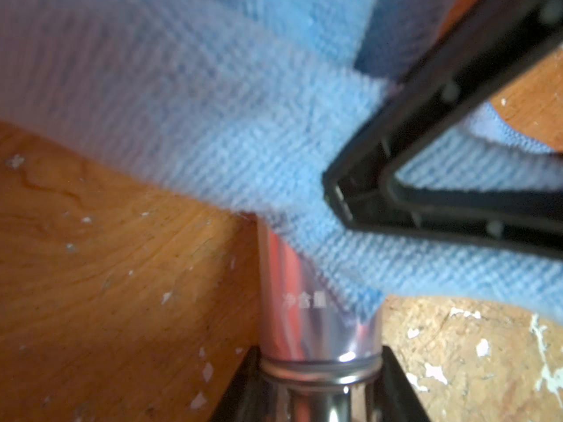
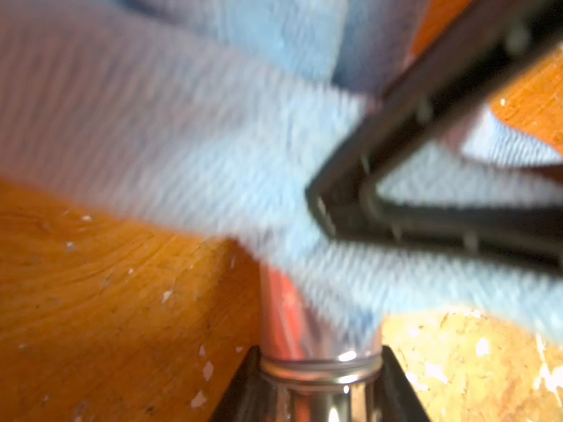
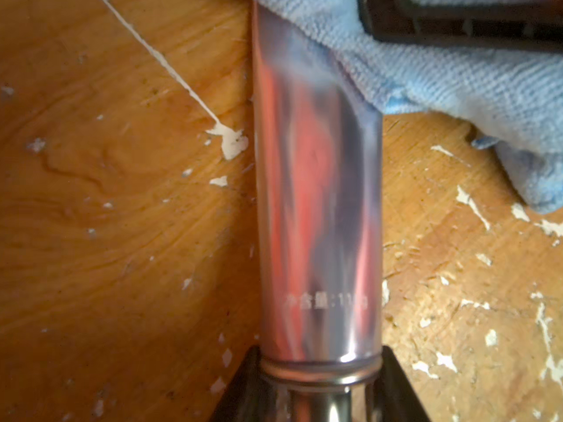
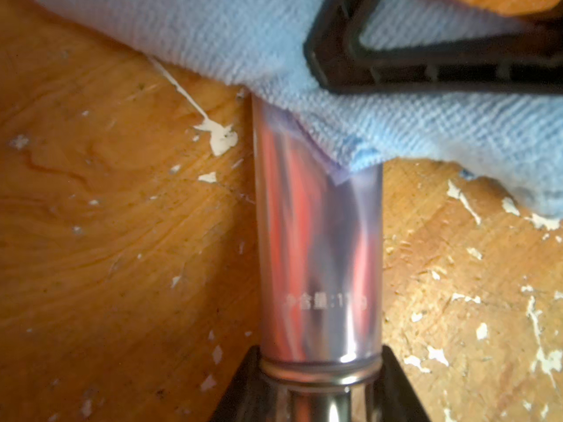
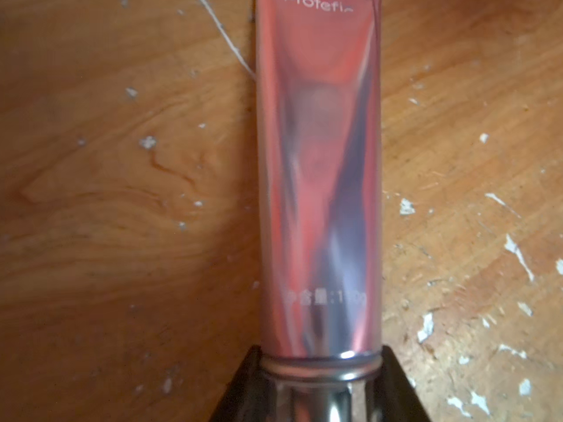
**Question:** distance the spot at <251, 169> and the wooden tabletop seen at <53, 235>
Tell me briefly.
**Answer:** Best guess: 6.5 centimeters.

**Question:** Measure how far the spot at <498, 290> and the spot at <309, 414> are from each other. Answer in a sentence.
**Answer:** They're about 9.4 centimeters apart.

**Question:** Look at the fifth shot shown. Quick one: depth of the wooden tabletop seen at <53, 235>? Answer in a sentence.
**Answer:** That's 10.3 centimeters.

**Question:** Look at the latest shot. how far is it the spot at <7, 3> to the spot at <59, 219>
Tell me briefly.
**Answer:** ~7.1 centimeters

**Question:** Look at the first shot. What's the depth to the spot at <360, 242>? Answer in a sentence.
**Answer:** It's about 6.9 centimeters away.

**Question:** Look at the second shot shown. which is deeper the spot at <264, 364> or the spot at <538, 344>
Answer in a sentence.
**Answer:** That's the spot at <538, 344>.

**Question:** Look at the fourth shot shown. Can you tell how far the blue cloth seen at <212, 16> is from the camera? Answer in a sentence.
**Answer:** The camera is 7.8 centimeters from the blue cloth seen at <212, 16>.

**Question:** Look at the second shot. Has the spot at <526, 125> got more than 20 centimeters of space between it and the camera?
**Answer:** no

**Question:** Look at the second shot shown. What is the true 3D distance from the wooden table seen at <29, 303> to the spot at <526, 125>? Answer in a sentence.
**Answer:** They're about 19.5 centimeters apart.

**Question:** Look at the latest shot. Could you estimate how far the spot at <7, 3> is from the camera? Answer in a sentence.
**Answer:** The depth is 10.8 centimeters.

